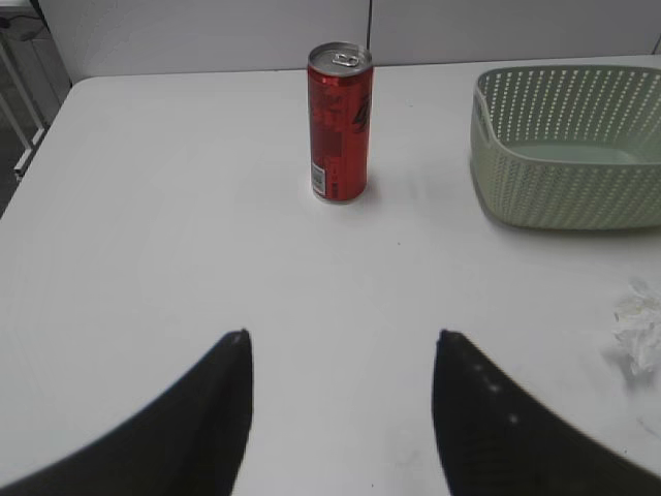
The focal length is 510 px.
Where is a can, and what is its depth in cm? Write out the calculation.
Position in the image: (339, 122)
Edge pixels: (340, 42), (340, 200)
Span in pixels = 200 - 42 = 158 px
Physical span ≈ 14.3 cm
Distance from the camera = focal length · physical span / span in pixels = 510 · 14.3 / 158 = 46.2 cm
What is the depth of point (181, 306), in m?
0.417
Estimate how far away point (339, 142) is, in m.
0.443
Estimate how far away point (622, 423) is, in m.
0.348
